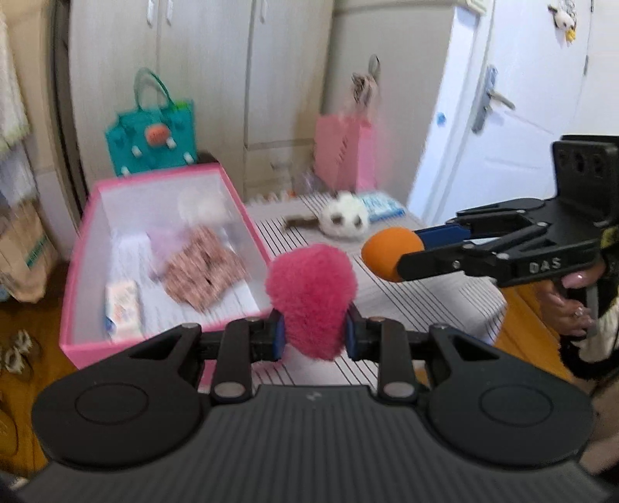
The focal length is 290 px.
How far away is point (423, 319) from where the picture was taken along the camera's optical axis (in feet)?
1.240

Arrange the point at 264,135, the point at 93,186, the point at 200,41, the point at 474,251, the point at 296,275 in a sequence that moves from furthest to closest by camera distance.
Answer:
the point at 264,135 → the point at 93,186 → the point at 200,41 → the point at 474,251 → the point at 296,275

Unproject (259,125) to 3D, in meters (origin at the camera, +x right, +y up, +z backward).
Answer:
(-0.224, 0.488, -1.161)

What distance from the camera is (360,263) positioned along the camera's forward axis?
459 mm

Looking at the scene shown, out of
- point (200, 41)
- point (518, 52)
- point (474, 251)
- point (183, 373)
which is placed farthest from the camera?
point (200, 41)

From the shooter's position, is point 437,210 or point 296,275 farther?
point 437,210

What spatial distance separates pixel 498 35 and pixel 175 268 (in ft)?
3.261

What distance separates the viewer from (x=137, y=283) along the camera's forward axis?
34.9 centimetres

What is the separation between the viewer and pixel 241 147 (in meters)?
1.182

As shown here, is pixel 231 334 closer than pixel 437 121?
Yes

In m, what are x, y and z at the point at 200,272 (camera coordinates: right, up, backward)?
(-0.139, -0.042, -0.340)

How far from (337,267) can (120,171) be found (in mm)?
960

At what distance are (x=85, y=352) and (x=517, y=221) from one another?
364mm

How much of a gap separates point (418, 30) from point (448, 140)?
0.350 meters

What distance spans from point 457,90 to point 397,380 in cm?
83.6

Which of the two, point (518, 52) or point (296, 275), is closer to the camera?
point (296, 275)

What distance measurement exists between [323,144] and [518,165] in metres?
0.808

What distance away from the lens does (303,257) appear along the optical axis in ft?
0.466

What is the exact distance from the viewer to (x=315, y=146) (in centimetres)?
114.4

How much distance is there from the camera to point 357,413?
5.2cm

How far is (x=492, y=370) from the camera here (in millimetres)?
61

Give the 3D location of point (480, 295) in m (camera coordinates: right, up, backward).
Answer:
(0.289, -0.097, -0.429)

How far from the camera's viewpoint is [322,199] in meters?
0.613
